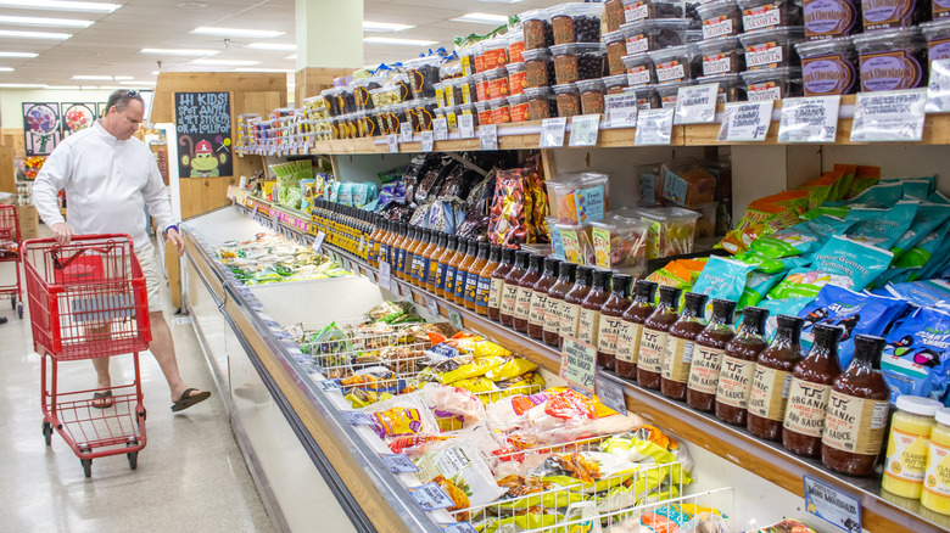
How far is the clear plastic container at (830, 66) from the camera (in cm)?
109.3
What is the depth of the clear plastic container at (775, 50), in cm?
119.2
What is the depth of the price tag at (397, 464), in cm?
150.9
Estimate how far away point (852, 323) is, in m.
1.184
